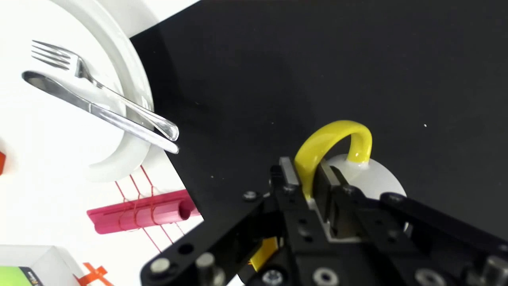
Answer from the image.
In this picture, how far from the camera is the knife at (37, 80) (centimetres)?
about 30.7 cm
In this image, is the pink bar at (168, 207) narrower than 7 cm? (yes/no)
yes
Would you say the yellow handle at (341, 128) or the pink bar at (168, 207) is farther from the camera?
the pink bar
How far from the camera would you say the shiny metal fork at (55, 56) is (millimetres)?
about 286 mm
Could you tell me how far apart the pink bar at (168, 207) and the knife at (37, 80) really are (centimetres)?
about 20.8 cm
